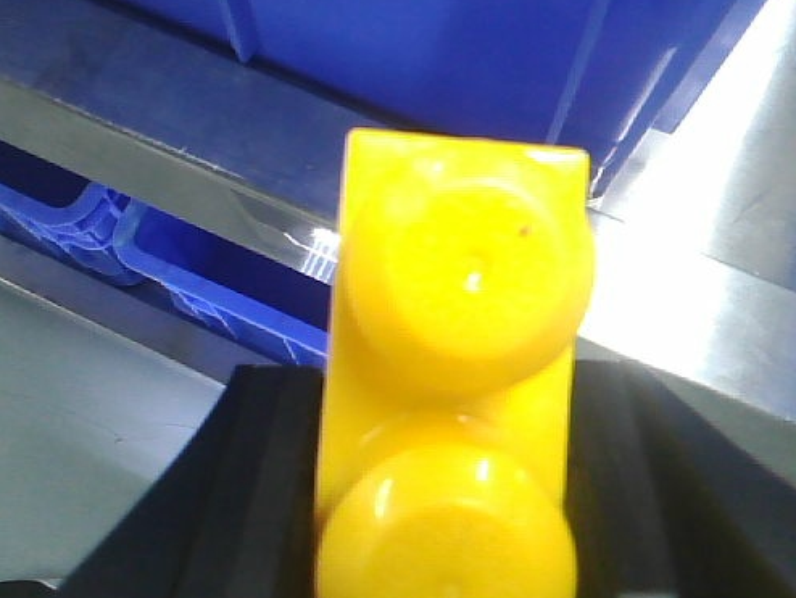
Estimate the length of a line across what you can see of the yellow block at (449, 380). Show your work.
Actual size ≈ 3.0 cm
Endpoints: (325, 374), (570, 387)
Apparent size = √((570 − 325)² + (387 − 374)²) = 245 px
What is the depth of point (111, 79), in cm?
25.4
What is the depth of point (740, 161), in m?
0.278
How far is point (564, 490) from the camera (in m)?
0.095
